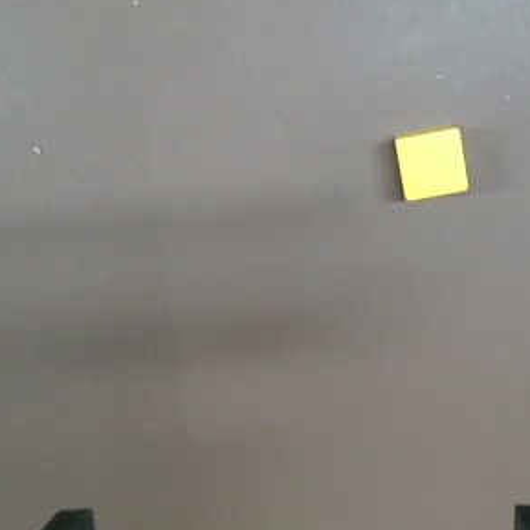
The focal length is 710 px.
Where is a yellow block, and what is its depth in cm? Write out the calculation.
Location: (431, 164)
Opposite edges: (400, 168), (464, 158)
Span in pixels = √((464 - 400)² + (168 - 158)²) = 65 px
Physical span ≈ 4.9 cm
Depth = focal length · physical span / span in pixels = 710 · 4.9 / 65 = 53.5 cm
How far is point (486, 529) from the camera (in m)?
0.668
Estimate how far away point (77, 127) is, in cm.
59.6
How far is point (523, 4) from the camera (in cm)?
56.0
